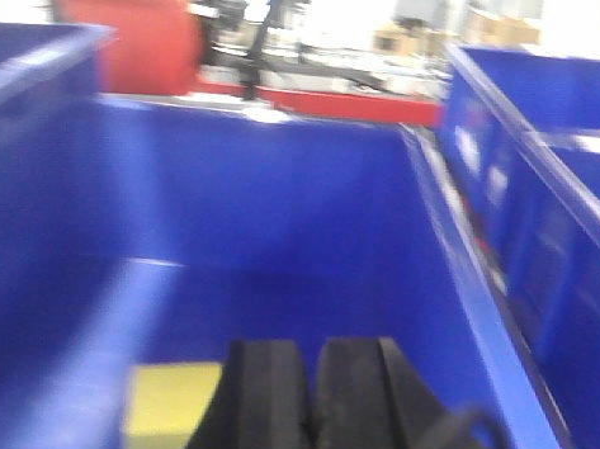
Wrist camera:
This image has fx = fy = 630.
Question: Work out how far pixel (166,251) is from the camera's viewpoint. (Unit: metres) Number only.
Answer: 0.651

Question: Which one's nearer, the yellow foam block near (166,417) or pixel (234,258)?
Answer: yellow foam block near (166,417)

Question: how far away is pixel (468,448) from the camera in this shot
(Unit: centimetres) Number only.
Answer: 8.0

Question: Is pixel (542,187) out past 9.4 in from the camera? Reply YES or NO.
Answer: YES

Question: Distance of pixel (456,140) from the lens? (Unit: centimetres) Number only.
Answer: 95.4

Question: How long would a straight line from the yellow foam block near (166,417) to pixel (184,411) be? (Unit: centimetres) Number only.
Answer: 1.1

